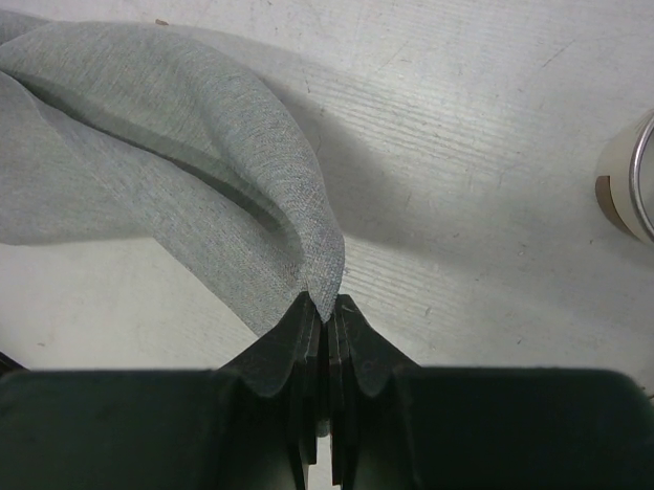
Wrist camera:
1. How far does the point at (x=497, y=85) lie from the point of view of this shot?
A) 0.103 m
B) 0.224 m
B)
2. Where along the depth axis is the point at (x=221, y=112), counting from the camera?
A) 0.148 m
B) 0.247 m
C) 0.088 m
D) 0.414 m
B)
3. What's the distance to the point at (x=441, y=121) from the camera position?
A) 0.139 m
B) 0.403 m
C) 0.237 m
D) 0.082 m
C)
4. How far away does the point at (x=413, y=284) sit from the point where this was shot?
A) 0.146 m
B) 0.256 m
B)
